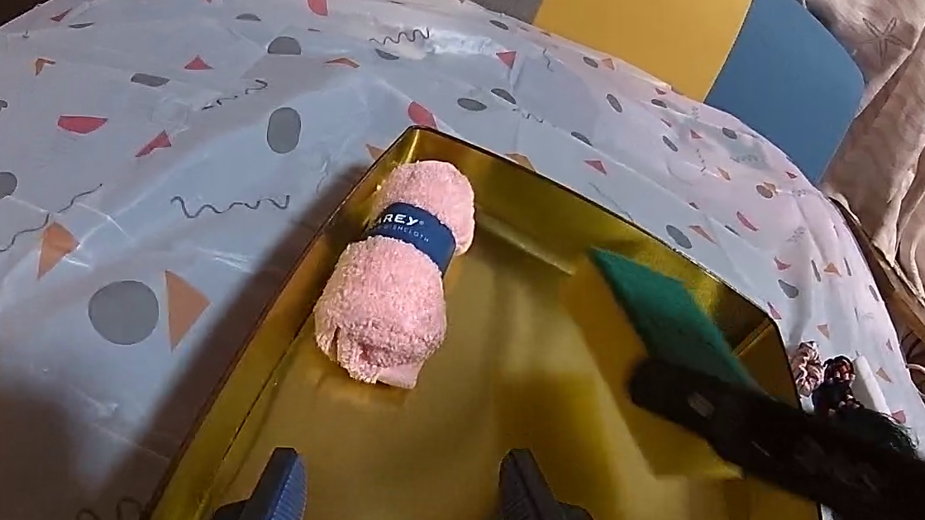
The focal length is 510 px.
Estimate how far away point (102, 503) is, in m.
0.150
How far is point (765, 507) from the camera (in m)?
0.219
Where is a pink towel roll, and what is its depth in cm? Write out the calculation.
Position in the image: (397, 285)
Opposite edges: (349, 243), (444, 293)
Size in pixels = sqrt((444 - 349)^2 + (293 - 243)^2) = 107 px
Real size ≈ 4.7 cm
Distance = focal length * real size / size in pixels = 510 * 4.7 / 107 = 22.4 cm
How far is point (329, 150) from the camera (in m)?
0.320
